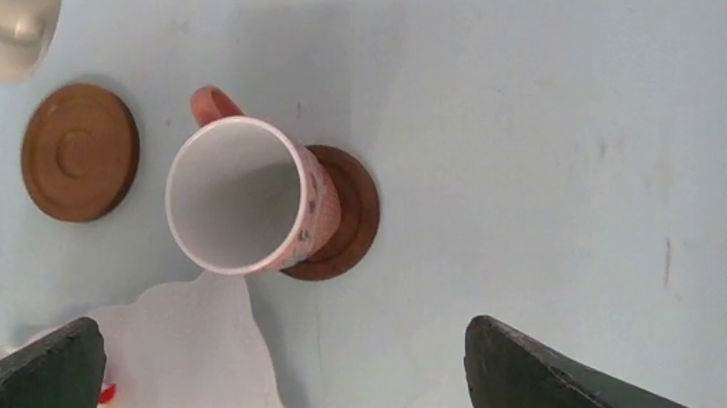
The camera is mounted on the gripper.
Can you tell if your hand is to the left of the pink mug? no
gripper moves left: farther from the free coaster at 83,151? no
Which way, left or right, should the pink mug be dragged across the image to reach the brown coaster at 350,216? right
